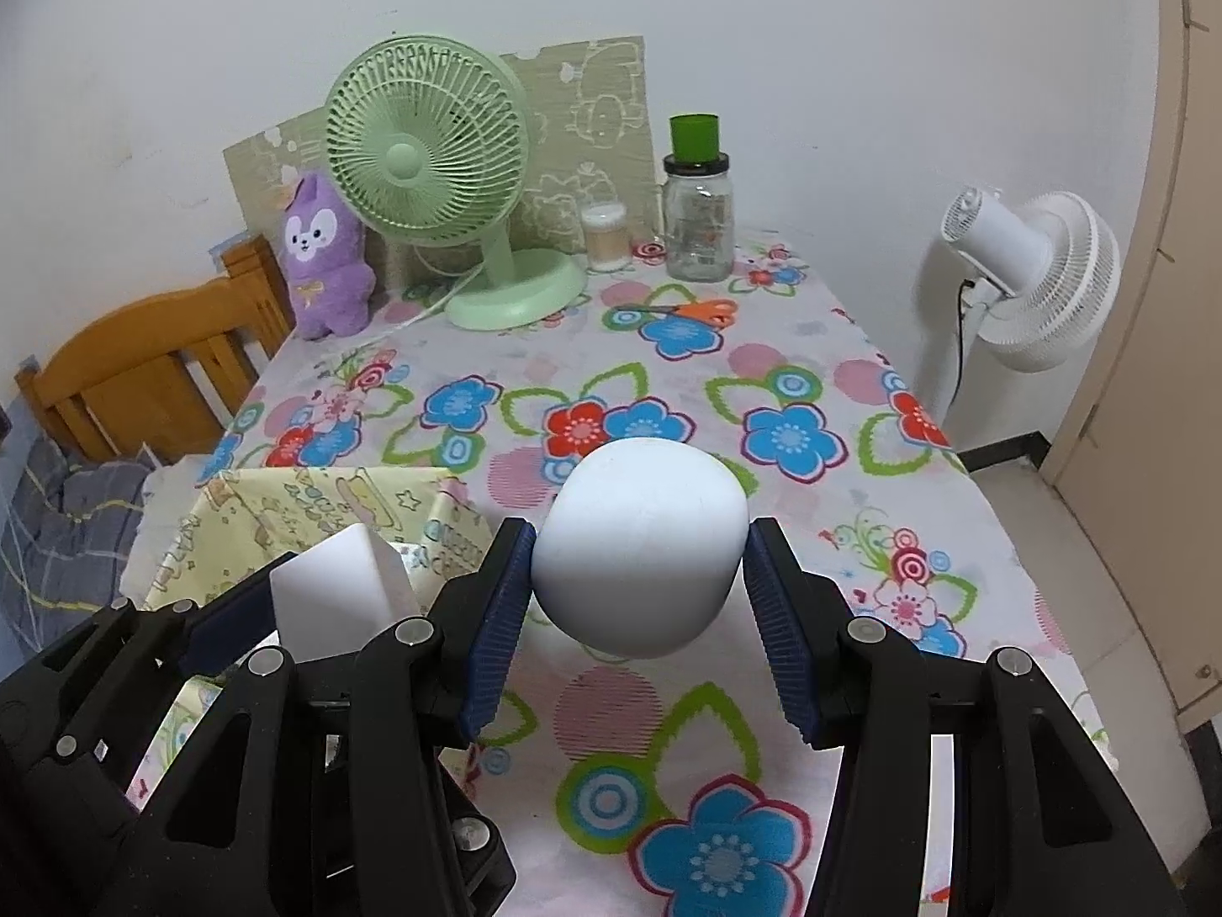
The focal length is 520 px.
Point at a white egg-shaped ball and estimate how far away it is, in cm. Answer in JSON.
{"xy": [641, 543], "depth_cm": 11.0}
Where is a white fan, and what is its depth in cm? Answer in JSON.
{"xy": [1047, 257], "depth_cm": 53.2}
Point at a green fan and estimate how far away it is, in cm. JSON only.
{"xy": [425, 117], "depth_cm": 36.1}
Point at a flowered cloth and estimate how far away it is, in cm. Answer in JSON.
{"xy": [659, 786], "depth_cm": 20.4}
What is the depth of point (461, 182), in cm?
40.4
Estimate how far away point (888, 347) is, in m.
0.85
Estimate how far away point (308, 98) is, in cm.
48.4
